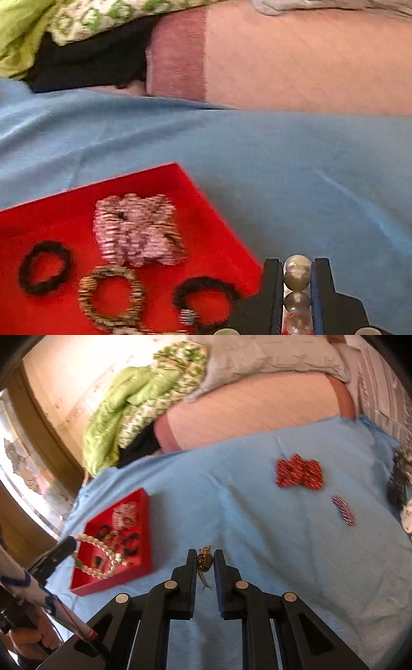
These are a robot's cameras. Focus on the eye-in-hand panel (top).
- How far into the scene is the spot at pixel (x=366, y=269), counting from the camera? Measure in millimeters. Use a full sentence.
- The distance from the camera to the spot at pixel (x=366, y=269) is 280 mm.
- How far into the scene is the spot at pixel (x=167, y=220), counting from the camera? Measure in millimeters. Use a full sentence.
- The distance from the camera to the spot at pixel (x=167, y=220) is 304 mm.
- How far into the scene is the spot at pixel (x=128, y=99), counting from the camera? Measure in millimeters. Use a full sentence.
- The distance from the camera to the spot at pixel (x=128, y=99) is 536 mm.
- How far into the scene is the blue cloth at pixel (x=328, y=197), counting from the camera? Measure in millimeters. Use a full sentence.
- The distance from the camera to the blue cloth at pixel (x=328, y=197) is 370 mm.
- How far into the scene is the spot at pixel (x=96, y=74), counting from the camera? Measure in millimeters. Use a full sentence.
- The distance from the camera to the spot at pixel (x=96, y=74) is 603 mm.
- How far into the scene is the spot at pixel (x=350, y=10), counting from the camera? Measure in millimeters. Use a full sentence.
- The distance from the camera to the spot at pixel (x=350, y=10) is 550 mm.
